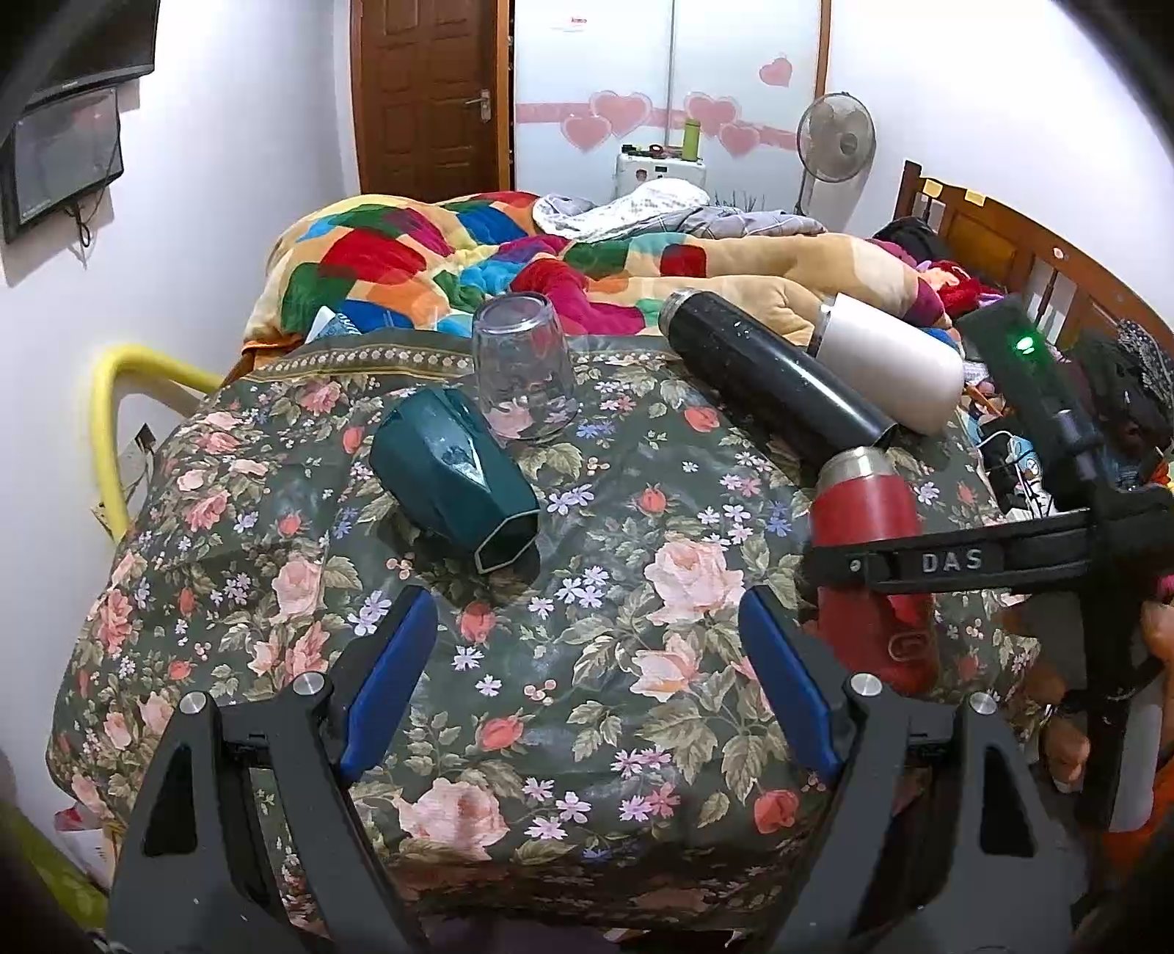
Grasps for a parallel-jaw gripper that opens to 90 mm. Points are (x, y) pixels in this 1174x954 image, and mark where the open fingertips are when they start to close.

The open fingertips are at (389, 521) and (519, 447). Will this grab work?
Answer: Yes

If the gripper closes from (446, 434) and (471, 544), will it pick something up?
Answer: No

